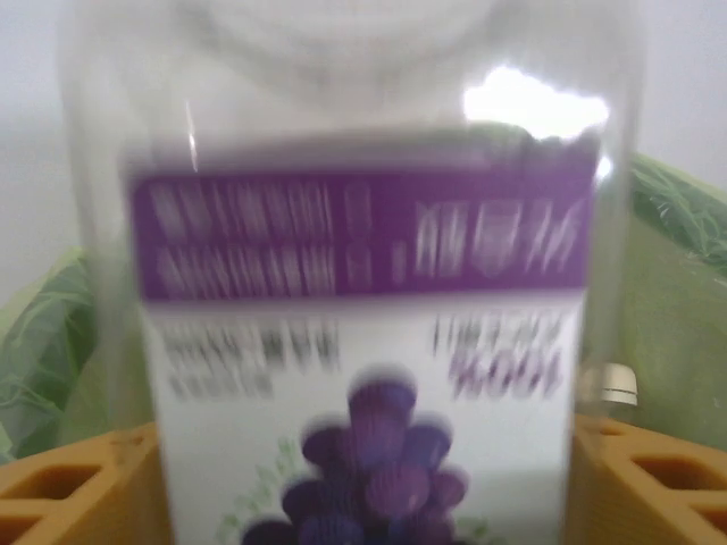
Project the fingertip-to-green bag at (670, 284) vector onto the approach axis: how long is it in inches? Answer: 3.4
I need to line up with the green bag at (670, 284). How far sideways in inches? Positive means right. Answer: +4.8
